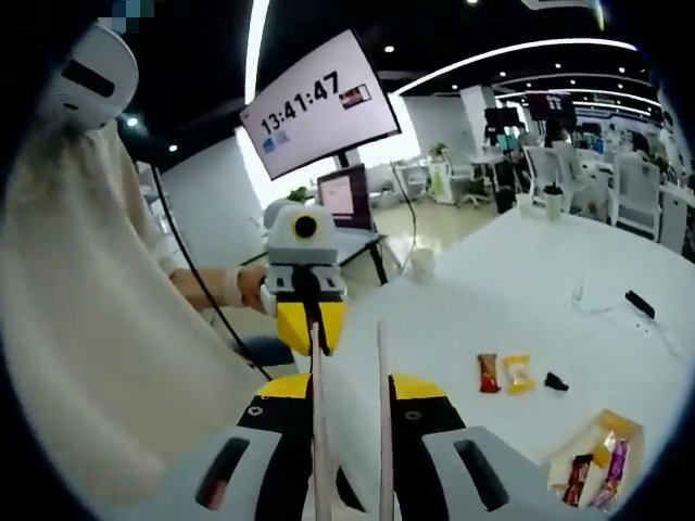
(1) What's the z-distance of point (206, 190) from the camera? Answer in centimetres.
Solution: I'd say 347.9 centimeters.
(2) Does point (402, 295) lie beyond 39 centimeters of the camera? (yes/no)
Solution: yes
(3) Point (200, 191) is how far from the camera? Answer in centimetres.
Solution: 342.9 centimeters from the camera.
(4) What is the direct line distance between point (427, 253) and point (206, 190)? Answer in centimetres.
Solution: roughly 431.0 centimeters
(5) So which is further, point (426, 160) or point (432, 317)?
Solution: My answer is point (426, 160).
(6) does the camera sit more than 36 centimeters from point (427, 253)
(yes/no)
Solution: yes
(7) Less than 70 centimeters from the camera: is that where point (453, 333) is? (yes/no)
Solution: yes
